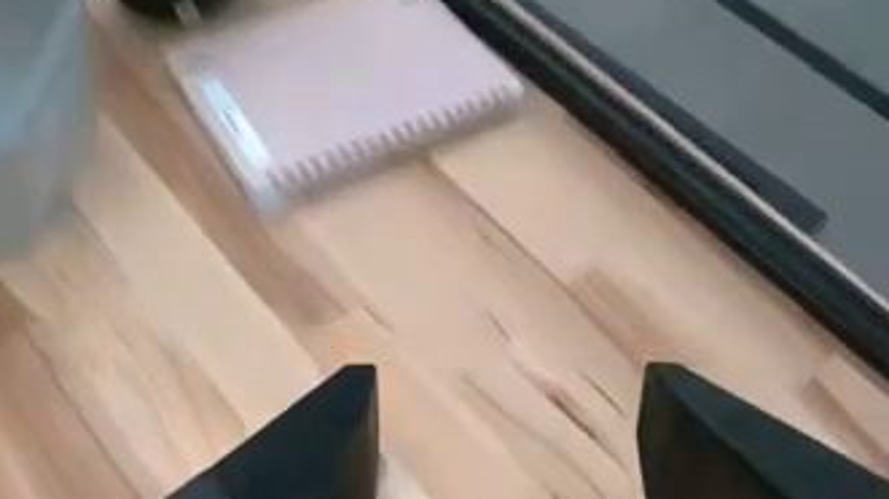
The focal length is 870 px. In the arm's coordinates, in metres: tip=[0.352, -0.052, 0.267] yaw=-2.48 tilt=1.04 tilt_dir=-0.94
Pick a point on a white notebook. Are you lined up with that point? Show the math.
White notebook: at (350, 87)
Going straight down, the gripper lands: below the image
Offset right in the image ≈ -0.044 m
Offset up in the image ≈ 0.355 m
Image right, in the arm's axes = (cos(yaw), sin(yaw)) = (cos(-2.48), sin(-2.48)) = (-0.789, -0.614)
Image up, in the arm's axes = (-sin(yaw), cos(yaw)) = (0.614, -0.789)
Move = offset right × image right + offset up × image up = -0.044 × (-0.789, -0.614) + 0.355 × (0.614, -0.789) = (0.253, -0.253) m
New position = tip + move = (0.352, -0.052) + (0.253, -0.253) = (0.605, -0.305) m
Distance to move = √(0.253² + (-0.253)²) = 0.358 m
Lined up (within 0.02 m)? 0.358 ≥ 0.02, so no
